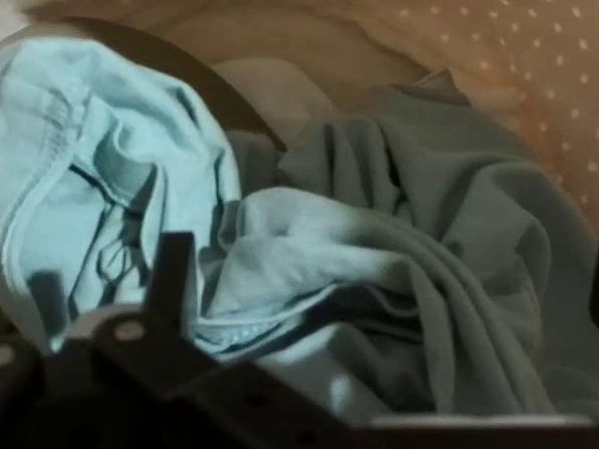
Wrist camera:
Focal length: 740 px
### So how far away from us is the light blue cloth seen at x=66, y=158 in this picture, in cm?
21.7 cm

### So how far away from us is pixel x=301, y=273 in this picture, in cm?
20.6 cm

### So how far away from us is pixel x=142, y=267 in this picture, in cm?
22.8 cm

